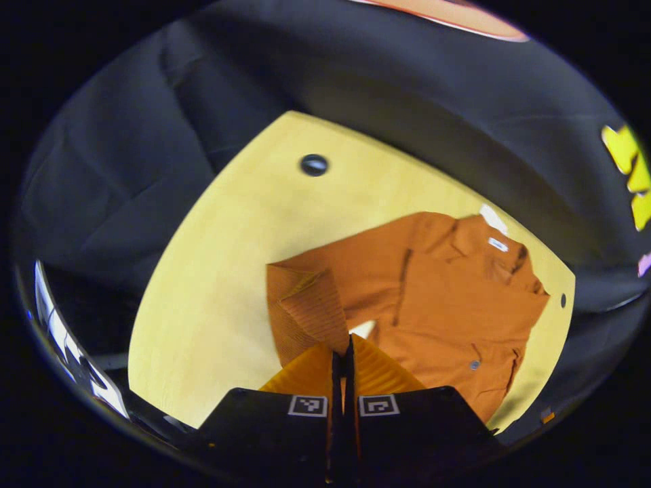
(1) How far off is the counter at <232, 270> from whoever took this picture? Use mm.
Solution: The depth is 285 mm.
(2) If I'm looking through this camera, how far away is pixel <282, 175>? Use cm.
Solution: Pixel <282, 175> sits about 34.5 cm away.
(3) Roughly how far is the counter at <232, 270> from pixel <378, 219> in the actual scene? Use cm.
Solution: roughly 23.8 cm
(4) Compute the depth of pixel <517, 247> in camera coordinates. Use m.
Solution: It's about 0.337 m away.
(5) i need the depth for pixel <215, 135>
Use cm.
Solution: That's 40.6 cm.
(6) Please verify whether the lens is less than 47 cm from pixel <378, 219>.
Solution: yes
